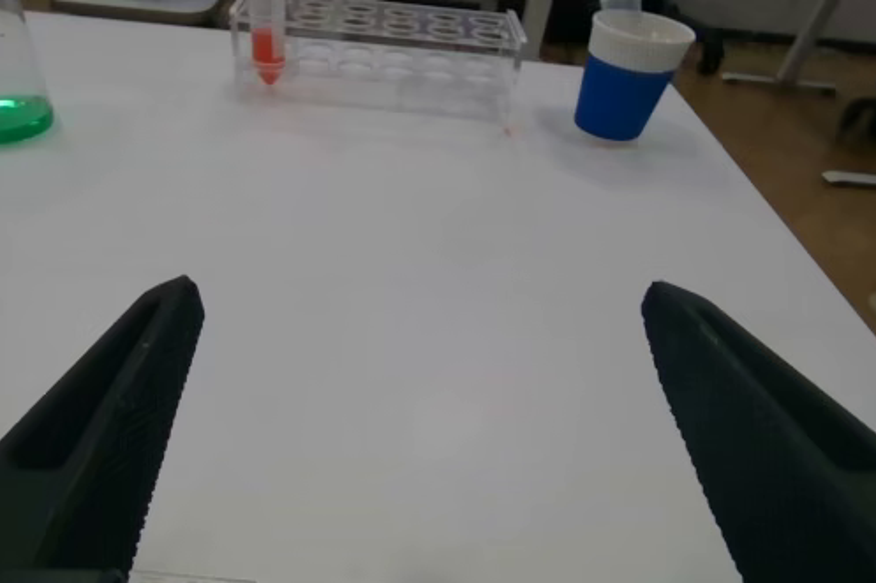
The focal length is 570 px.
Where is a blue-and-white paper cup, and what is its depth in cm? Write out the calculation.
Position in the image: (640, 43)
Opposite edges: (586, 67), (667, 83)
Span in pixels = √((667 − 586)² + (83 − 67)²) = 83 px
Actual span ≈ 6.4 cm
Depth = focal length × actual span ÷ span in pixels = 570 × 6.4 ÷ 83 = 44.0 cm
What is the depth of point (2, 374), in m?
0.274
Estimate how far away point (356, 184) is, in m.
0.421
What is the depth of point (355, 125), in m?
0.486
